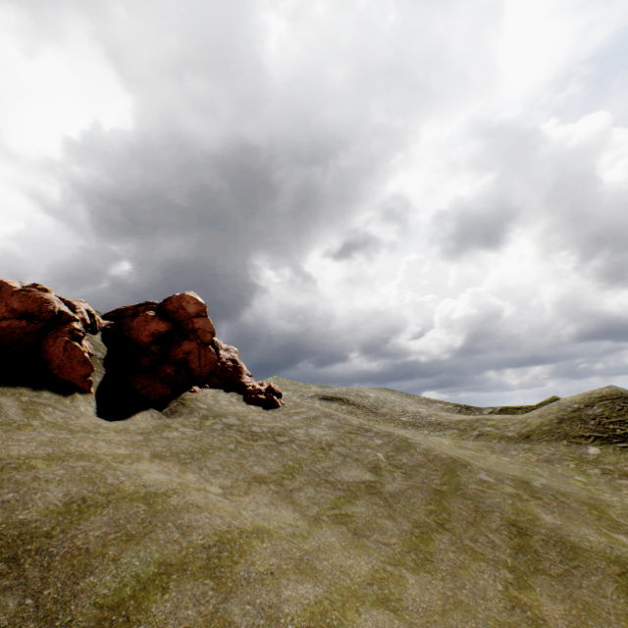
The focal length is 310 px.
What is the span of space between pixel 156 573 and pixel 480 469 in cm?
1741

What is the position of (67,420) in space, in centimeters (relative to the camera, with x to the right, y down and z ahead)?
(-1112, 480, 1415)

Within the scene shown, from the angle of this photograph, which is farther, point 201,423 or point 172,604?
point 201,423

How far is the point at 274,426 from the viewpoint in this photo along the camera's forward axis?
20.0 meters

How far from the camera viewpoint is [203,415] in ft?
64.2

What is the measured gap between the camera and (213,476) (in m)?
13.1

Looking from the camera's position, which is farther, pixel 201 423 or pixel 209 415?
pixel 209 415

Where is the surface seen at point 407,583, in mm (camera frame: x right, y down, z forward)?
(2803, 8055, 9391)

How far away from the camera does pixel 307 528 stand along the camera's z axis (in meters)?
11.1

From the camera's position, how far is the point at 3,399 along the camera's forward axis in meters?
13.4

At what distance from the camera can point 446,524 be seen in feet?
42.9

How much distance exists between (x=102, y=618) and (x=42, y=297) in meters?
16.4

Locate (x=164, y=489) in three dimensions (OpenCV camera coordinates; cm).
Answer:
(-490, 574, 1028)

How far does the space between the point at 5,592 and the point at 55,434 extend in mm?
7353

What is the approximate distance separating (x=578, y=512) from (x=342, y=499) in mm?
11767

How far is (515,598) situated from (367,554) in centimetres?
461

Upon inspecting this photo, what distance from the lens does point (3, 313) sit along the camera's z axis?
15.5 metres

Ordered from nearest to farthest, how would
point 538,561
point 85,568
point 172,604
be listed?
point 172,604 → point 85,568 → point 538,561

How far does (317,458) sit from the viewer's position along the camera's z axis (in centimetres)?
1702

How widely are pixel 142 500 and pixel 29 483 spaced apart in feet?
10.3

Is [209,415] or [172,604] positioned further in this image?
[209,415]

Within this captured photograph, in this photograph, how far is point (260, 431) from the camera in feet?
62.2

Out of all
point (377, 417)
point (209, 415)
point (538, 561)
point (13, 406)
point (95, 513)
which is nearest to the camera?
point (95, 513)
